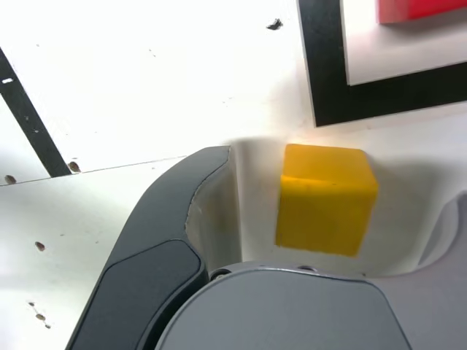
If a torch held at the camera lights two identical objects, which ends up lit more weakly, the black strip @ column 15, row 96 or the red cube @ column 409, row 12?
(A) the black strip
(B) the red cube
(A)
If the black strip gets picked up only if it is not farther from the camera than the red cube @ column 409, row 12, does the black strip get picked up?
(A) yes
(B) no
(B)
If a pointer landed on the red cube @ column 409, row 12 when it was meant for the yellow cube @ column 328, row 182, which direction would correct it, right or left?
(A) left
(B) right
(A)
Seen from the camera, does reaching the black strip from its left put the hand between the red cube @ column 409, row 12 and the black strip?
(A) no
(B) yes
(A)
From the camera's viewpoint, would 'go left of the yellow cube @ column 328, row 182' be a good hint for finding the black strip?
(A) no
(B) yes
(B)
